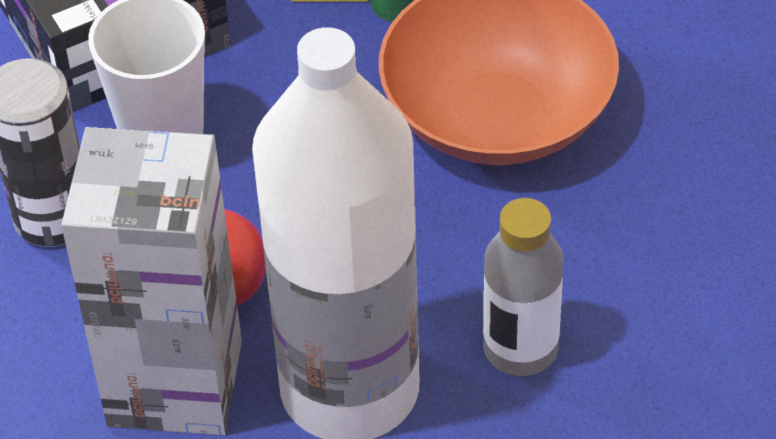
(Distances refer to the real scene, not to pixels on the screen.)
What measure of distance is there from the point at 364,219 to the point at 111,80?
0.289 meters

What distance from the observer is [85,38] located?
1533 mm

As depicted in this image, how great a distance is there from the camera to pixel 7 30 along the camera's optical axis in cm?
162.9

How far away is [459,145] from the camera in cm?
148.5

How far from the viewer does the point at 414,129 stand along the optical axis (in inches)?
59.00

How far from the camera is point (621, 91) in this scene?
1.578 meters

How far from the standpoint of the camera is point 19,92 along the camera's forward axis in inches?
55.61

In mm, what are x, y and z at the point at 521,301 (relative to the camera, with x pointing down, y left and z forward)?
(49, -80, 1372)

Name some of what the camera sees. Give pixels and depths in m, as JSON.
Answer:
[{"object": "bottle", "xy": [339, 246], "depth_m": 1.250}, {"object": "bowl", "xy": [499, 75], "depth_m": 1.585}]

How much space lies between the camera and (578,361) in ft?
4.722

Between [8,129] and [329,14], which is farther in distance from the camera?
[329,14]

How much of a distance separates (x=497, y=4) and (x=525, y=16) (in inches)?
0.85

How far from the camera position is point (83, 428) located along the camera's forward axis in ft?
4.653

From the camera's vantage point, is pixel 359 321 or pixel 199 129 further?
pixel 199 129

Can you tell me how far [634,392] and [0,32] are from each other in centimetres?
53.4

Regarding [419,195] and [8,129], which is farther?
[419,195]

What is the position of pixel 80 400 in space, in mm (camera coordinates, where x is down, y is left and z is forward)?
(113, 193, 1431)

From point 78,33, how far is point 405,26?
0.223m
